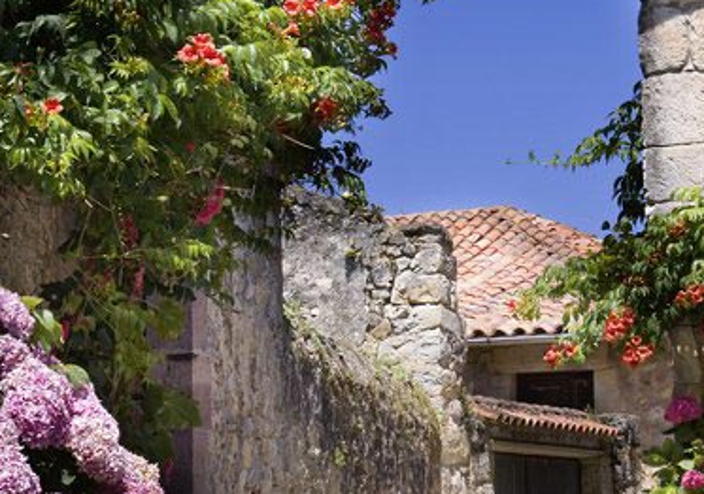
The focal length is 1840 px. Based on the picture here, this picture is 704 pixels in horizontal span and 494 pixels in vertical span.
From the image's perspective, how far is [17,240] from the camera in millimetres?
7893

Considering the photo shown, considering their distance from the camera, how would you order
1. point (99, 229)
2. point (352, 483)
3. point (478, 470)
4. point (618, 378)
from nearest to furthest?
point (99, 229)
point (352, 483)
point (478, 470)
point (618, 378)

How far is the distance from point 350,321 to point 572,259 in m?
3.62

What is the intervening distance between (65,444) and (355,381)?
7355 mm

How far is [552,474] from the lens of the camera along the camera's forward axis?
1875 centimetres

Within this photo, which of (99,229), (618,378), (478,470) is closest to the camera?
(99,229)

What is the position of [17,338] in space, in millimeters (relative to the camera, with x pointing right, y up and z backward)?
(-1143, -314, -6348)

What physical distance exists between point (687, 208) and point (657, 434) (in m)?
1.90

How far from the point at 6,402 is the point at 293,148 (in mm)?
3840

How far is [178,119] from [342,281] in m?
8.31

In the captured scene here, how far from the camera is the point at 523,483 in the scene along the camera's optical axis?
60.0 ft

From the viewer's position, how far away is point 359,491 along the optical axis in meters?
13.2

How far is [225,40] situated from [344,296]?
8.08 metres

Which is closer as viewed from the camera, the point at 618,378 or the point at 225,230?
the point at 225,230

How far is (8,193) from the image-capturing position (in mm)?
7621

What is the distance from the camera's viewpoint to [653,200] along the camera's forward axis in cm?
1170

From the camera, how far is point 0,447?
18.9ft

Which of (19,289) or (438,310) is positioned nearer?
(19,289)

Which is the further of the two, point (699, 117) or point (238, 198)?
point (699, 117)

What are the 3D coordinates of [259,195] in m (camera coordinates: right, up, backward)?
(-0.45, 0.25, -9.05)

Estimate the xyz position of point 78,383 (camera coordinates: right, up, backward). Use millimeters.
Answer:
(-955, -478, -6463)

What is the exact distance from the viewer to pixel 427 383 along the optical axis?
15.2 meters

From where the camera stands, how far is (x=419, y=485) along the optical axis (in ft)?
47.9
